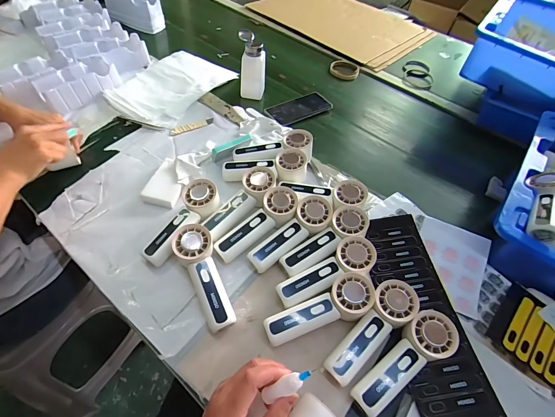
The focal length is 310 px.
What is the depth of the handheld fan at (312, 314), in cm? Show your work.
Edge pixels: (270, 342), (372, 283)
Actual size parallel to the image plane ≈ 16.4 cm
Size in the image = sqrt((372 - 270)^2 + (342 - 283)^2) = 118 px
Depth = focal length * actual size / size in the image = 310 * 16.4 / 118 = 43.1 cm
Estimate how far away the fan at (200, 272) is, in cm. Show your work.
Edge pixels: (184, 225), (231, 324)
Actual size parallel to the image plane ≈ 16.0 cm
Size in the image = sqrt((231 - 184)^2 + (324 - 225)^2) = 110 px
Depth = focal length * actual size / size in the image = 310 * 16.0 / 110 = 45.1 cm
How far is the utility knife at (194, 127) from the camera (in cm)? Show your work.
Edge pixels: (170, 133), (213, 120)
Actual size parallel to the image plane ≈ 10.0 cm
Size in the image = sqrt((213 - 170)^2 + (133 - 120)^2) = 45 px
Depth = focal length * actual size / size in the image = 310 * 10.0 / 45 = 68.9 cm
